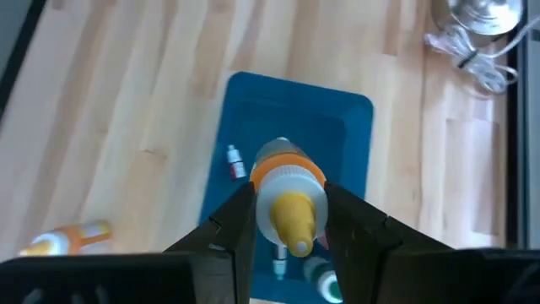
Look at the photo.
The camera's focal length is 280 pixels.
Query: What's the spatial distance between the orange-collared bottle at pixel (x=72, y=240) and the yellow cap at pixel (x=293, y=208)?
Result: 28.8 centimetres
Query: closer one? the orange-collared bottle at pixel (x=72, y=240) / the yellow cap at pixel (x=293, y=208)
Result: the yellow cap
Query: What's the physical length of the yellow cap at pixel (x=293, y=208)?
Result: 2.1 centimetres
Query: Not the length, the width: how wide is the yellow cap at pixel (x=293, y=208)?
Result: 1.4 centimetres
